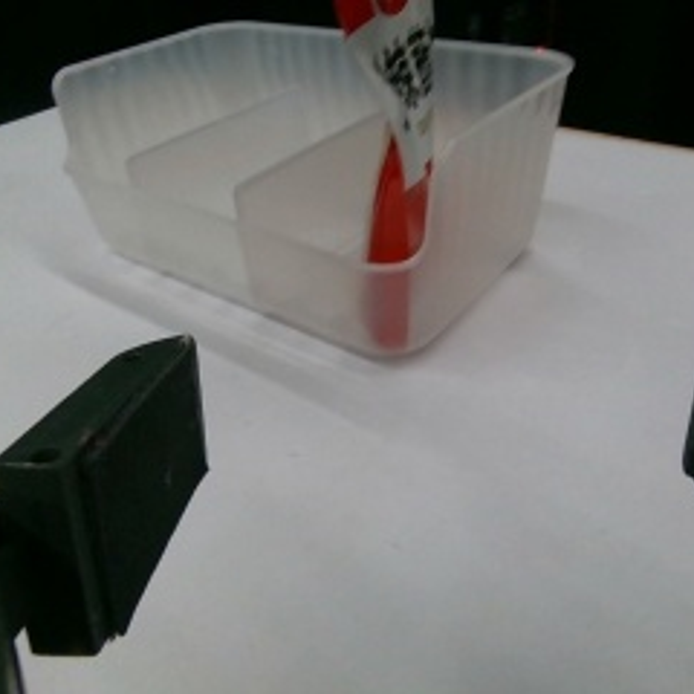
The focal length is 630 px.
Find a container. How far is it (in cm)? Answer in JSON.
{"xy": [472, 186], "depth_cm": 24.1}
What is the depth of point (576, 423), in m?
0.238
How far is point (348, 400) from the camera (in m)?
0.255
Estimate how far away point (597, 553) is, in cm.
19.6
